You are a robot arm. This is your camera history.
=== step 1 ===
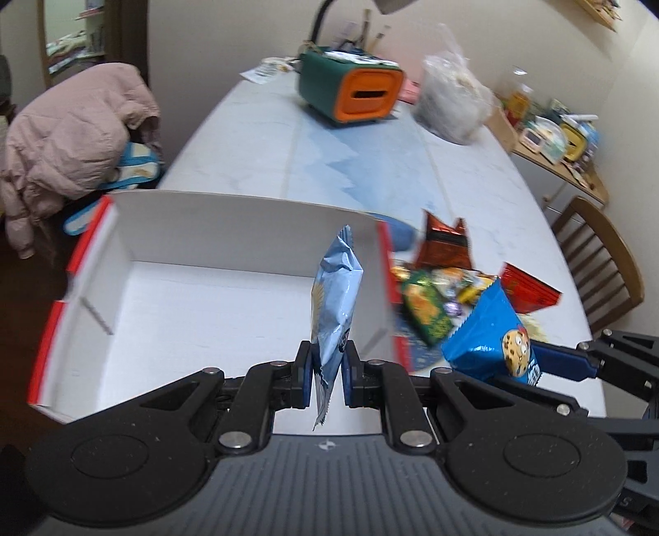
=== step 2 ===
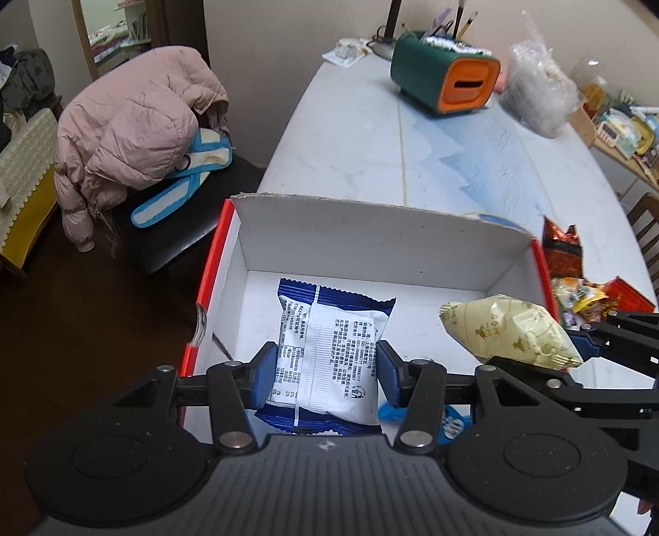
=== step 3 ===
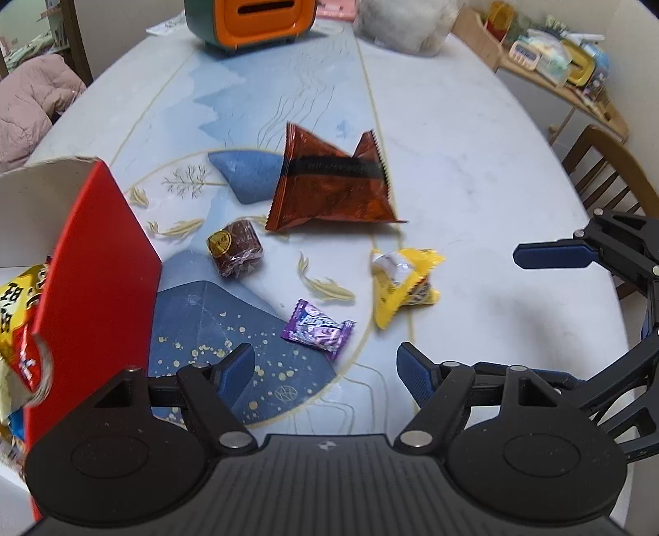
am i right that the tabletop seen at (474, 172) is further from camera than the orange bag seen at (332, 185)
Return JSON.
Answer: {"estimate": true}
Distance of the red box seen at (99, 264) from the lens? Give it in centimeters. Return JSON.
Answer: {"estimate_cm": 12.2}
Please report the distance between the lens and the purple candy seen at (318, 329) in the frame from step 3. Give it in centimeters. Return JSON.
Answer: {"estimate_cm": 19.3}
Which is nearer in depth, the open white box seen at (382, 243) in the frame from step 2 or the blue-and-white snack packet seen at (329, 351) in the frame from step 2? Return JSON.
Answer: {"estimate": "blue-and-white snack packet"}
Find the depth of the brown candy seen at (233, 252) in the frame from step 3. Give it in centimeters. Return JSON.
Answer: {"estimate_cm": 19.4}
